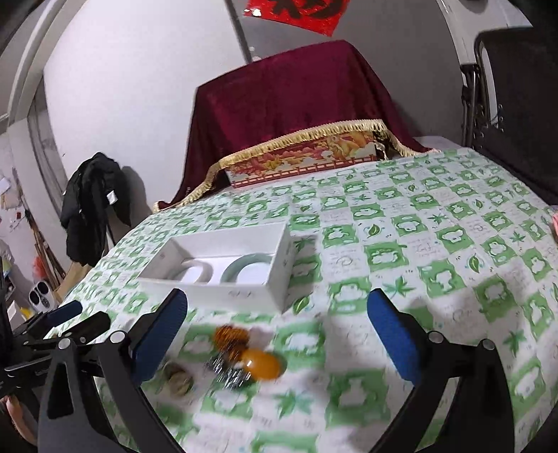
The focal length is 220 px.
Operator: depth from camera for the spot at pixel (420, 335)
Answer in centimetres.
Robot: That's 6.2 cm.
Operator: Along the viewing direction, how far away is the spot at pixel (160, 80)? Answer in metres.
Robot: 0.673 m.
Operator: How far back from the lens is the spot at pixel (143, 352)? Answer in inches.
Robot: Estimated at 2.3 in.
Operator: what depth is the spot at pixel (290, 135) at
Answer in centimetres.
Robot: It's roughly 48.6 cm from the lens.
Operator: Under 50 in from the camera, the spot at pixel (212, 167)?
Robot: yes
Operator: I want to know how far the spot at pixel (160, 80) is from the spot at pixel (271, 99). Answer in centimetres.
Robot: 62.1 cm
